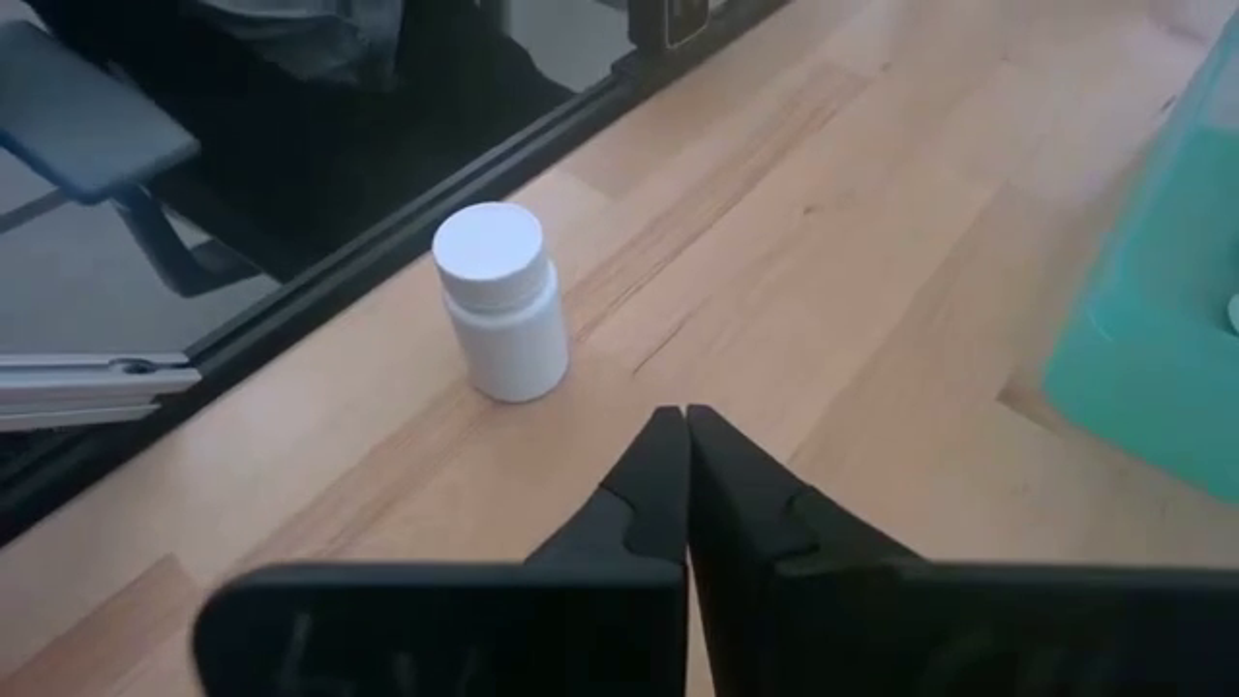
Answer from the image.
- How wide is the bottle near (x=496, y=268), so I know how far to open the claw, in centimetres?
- roughly 3.6 cm
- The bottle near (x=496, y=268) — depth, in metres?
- roughly 0.189 m
